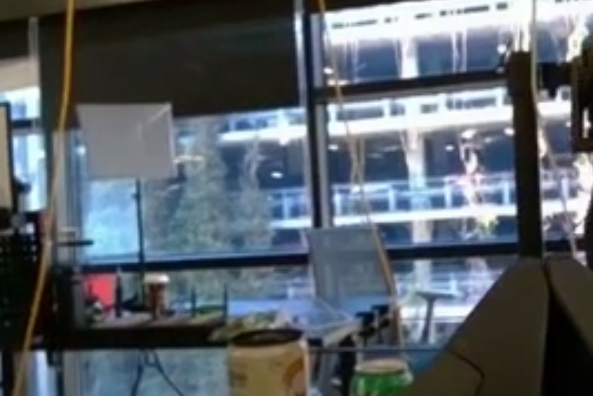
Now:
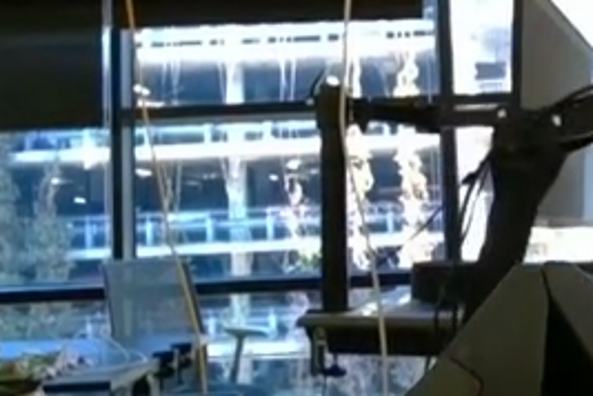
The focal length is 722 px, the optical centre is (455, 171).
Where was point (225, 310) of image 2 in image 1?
[409, 275]
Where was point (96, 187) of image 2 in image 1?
[294, 162]
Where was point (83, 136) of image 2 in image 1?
[278, 116]
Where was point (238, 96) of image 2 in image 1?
[413, 70]
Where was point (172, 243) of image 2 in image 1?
[360, 212]
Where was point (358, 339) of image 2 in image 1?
hidden
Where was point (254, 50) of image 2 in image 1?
[426, 24]
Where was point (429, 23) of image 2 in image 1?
out of view
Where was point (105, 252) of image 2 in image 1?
[303, 221]
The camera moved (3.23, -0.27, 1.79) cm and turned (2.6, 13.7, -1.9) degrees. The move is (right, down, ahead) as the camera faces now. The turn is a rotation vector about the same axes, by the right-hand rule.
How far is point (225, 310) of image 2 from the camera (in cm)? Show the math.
In image 1: (409, 275)
Lens distortion: small
With the camera's turn undone = (409, 275) rotated by (-2.6, -13.7, 1.9) degrees = (224, 310)
Disparity in x = 224 - 225 = -1 px, too small to triangulate
Depth by eye ≈ 329.1 cm
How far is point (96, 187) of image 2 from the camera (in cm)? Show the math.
In image 1: (294, 162)
Lens distortion: small
With the camera's turn undone = (294, 162) rotated by (-2.6, -13.7, 1.9) degrees = (98, 187)
Disparity in x = 98 - 96 = 2 px, too small to triangulate
Depth by eye ≈ 323.7 cm
